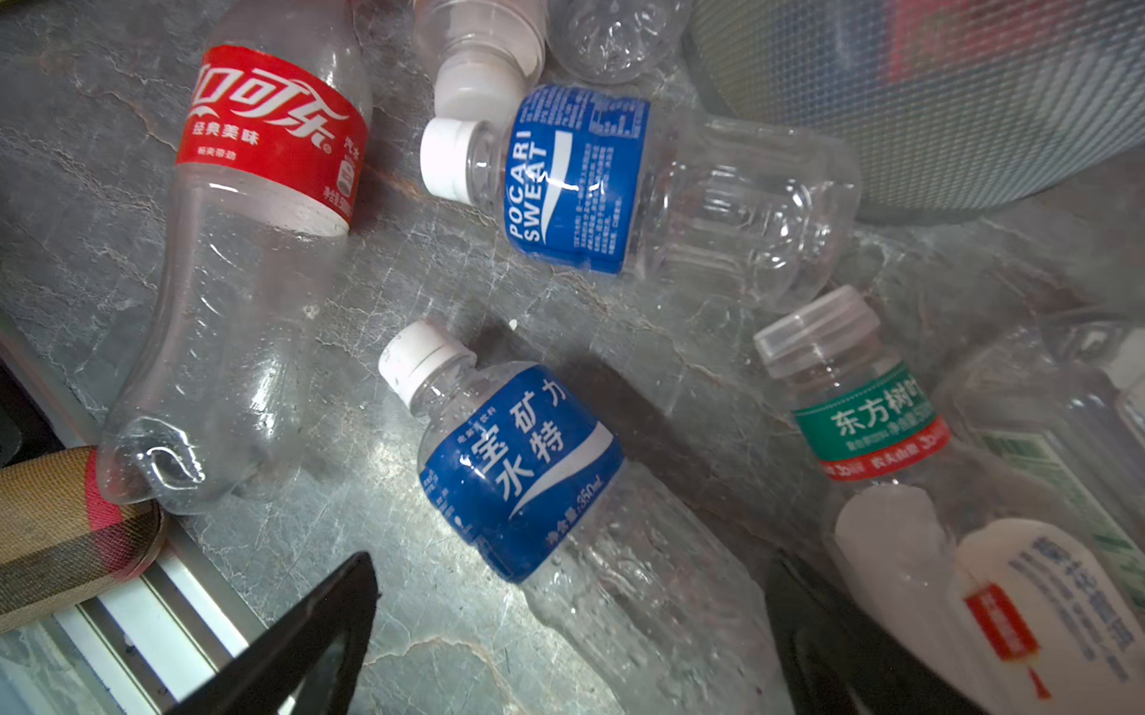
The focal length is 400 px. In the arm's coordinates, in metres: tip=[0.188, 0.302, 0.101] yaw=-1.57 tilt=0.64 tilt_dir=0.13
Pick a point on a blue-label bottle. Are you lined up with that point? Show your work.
Blue-label bottle: at (526, 471)
Going straight down, the gripper lands at: (570, 539)
Error right in the picture ≈ -0.013 m
Error up in the picture ≈ 0.020 m
Picture right, in the arm's axes = (cos(yaw), sin(yaw)) = (cos(-1.57), sin(-1.57)) = (0.001, -1.000)
Picture up, in the arm's axes = (-sin(yaw), cos(yaw)) = (1.000, 0.001)
Move = error right * picture right + error up * picture up = -0.013 * (0.001, -1.000) + 0.020 * (1.000, 0.001) = (0.020, 0.013) m
Target = tip + move = (0.188, 0.302) + (0.020, 0.013) = (0.208, 0.315) m
Length of the move = sqrt(0.020^2 + 0.013^2) = 0.024 m
Lined up (within 0.02 m)? 0.024 >= 0.02, so no
